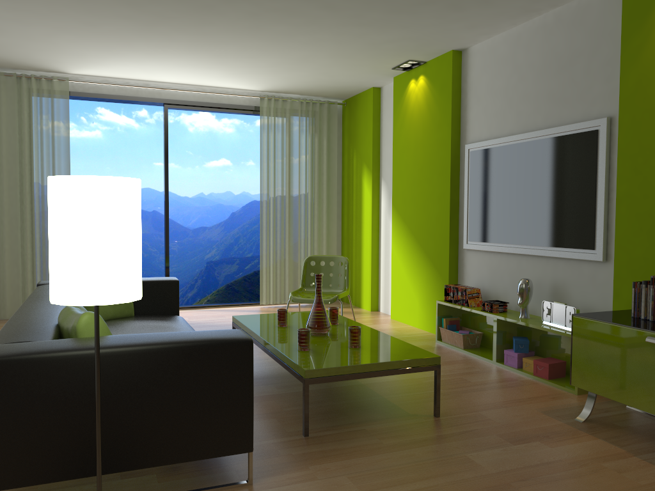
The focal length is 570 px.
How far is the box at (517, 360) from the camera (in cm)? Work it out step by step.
Edge pixels: (503, 351), (534, 355)
True size ≈ 22.9 cm
Apparent size = sqrt((534 - 503)^2 + (355 - 351)^2) = 31 px
Distance from the camera = focal length * true size / apparent size = 570 * 22.9 / 31 = 421.1 cm
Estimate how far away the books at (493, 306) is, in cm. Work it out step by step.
Edge pixels: (481, 306), (507, 306)
True size ≈ 20.5 cm
Apparent size = 507 - 481 = 26 px
Distance from the camera = focal length * true size / apparent size = 570 * 20.5 / 26 = 449.4 cm
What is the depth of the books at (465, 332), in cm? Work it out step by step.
Edge pixels: (456, 332), (472, 332)
True size ≈ 13.9 cm
Apparent size = 472 - 456 = 16 px
Distance from the camera = focal length * true size / apparent size = 570 * 13.9 / 16 = 495.2 cm
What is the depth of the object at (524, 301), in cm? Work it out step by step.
Edge pixels: (525, 278), (525, 318)
True size ≈ 30.0 cm
Apparent size = 318 - 278 = 40 px
Distance from the camera = focal length * true size / apparent size = 570 * 30.0 / 40 = 427.5 cm
